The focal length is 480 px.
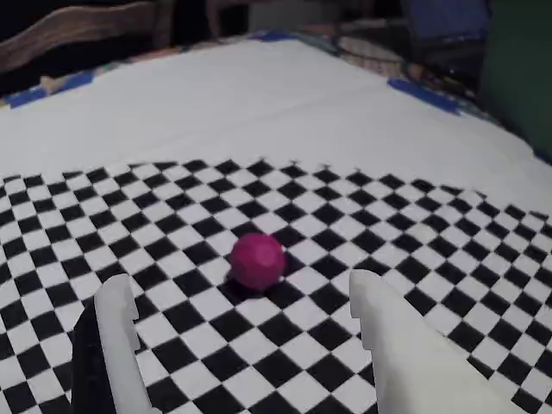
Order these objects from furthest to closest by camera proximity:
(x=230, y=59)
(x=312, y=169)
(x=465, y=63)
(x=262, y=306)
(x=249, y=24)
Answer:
(x=249, y=24) → (x=465, y=63) → (x=230, y=59) → (x=312, y=169) → (x=262, y=306)

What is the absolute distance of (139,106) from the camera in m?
0.49

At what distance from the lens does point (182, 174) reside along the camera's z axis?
384 millimetres

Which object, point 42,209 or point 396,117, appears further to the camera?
point 396,117

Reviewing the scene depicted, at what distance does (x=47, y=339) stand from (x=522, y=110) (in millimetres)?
537

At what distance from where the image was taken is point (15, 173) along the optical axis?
1.168 ft

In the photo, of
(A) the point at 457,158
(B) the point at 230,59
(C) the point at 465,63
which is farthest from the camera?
(C) the point at 465,63

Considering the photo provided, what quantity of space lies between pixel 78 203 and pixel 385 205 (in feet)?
0.81

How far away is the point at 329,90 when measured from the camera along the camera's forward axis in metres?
0.57

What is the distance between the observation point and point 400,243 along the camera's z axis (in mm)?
335

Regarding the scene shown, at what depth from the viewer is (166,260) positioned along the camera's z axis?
0.29 m

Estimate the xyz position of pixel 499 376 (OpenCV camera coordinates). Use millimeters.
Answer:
(111, 102, 240)

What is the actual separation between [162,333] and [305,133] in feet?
0.89

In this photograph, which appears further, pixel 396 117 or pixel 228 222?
pixel 396 117

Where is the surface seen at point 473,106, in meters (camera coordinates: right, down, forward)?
(0.216, -0.128, 0.582)

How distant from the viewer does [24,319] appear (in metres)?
0.23

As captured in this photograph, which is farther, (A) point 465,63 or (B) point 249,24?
(B) point 249,24

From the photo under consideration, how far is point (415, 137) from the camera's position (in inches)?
19.02

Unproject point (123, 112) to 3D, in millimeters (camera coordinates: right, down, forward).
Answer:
(-203, -99, 472)

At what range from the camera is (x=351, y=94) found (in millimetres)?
564

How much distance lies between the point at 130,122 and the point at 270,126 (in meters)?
0.15

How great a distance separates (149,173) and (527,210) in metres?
0.34

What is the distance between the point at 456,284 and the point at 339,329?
0.09 m
